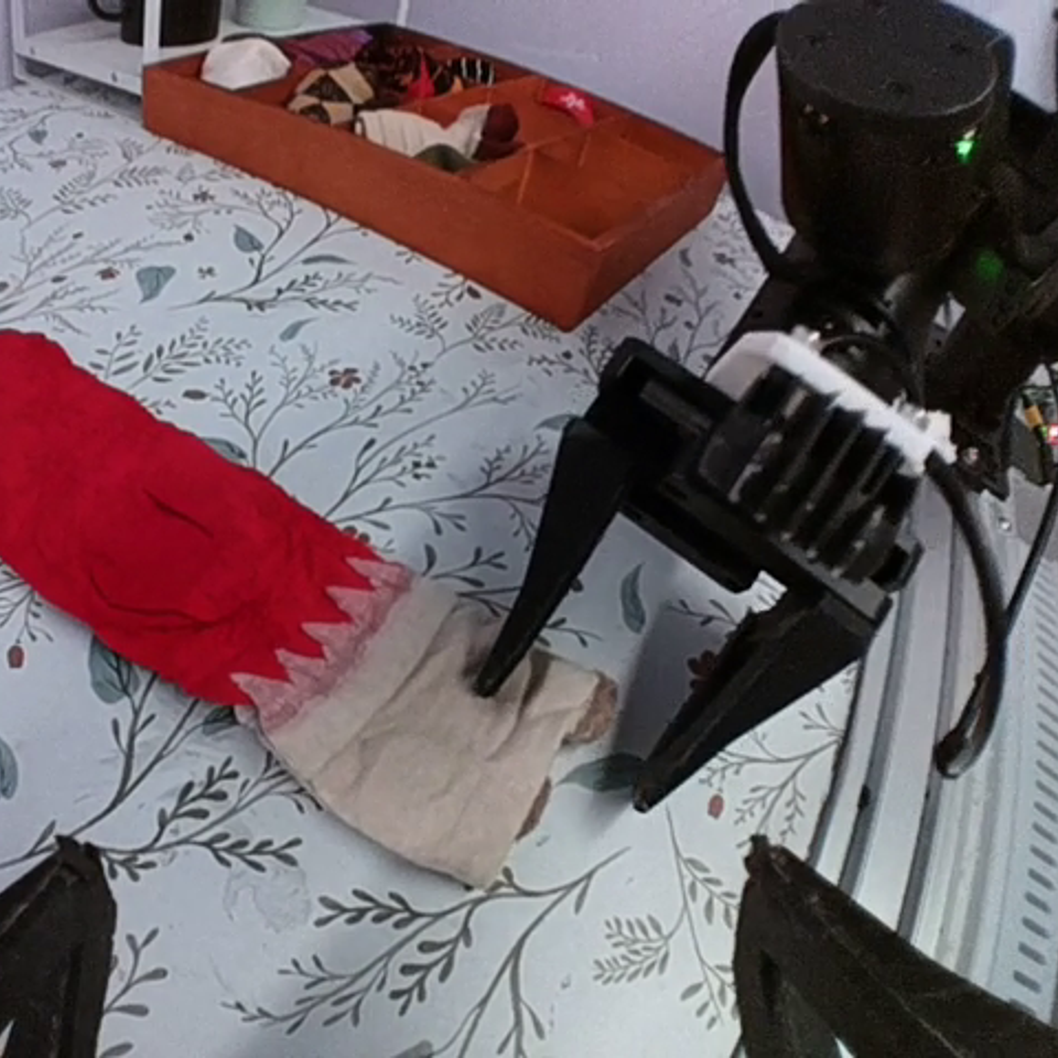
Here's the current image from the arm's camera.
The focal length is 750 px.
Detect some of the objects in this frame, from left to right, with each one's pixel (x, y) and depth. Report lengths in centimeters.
1. white rack: [93, 51]; 47.8 cm
2. rolled sock: [232, 65]; 42.7 cm
3. rolled sock: [333, 47]; 47.6 cm
4. rolled sock: [333, 95]; 40.8 cm
5. rolled sock: [393, 65]; 43.4 cm
6. rolled sock: [406, 133]; 37.4 cm
7. rolled sock: [444, 157]; 36.7 cm
8. rolled sock: [472, 71]; 52.8 cm
9. rolled sock: [499, 133]; 37.9 cm
10. brown divided box: [556, 228]; 33.1 cm
11. rolled sock: [569, 100]; 50.0 cm

